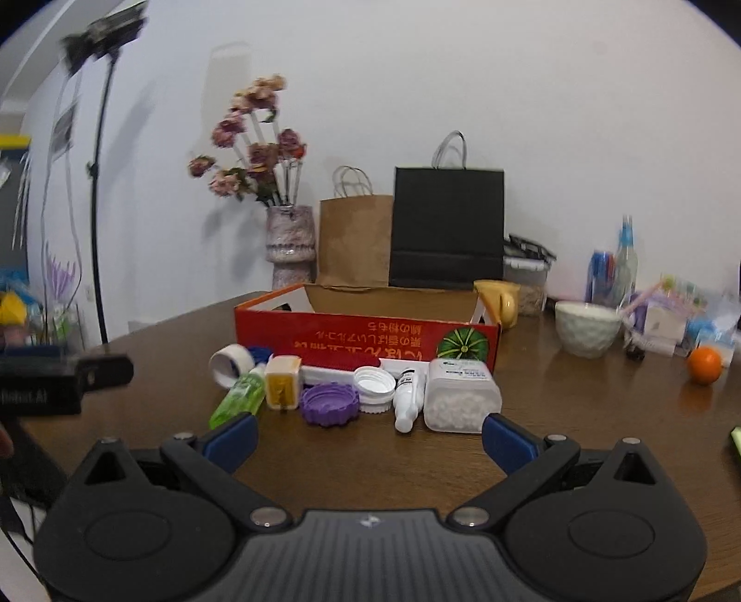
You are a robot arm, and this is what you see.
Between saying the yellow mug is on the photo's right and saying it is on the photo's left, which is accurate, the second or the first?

the first

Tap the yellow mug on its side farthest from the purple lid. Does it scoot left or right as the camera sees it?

left

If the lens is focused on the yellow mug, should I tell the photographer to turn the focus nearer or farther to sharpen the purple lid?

nearer

